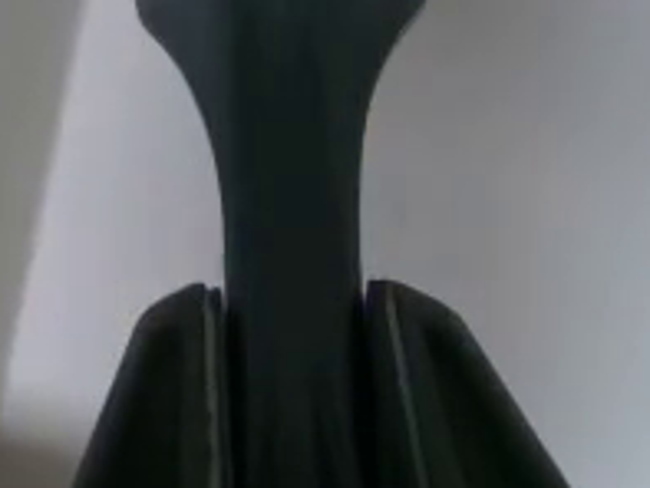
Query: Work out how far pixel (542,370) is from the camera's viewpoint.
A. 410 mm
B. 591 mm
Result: A. 410 mm
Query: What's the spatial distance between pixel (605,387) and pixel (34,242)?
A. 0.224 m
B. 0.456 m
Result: A. 0.224 m
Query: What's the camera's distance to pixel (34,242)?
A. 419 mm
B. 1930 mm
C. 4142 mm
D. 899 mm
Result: A. 419 mm
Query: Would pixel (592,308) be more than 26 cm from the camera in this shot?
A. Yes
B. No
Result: A. Yes
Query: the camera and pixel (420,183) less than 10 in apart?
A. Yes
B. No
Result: B. No
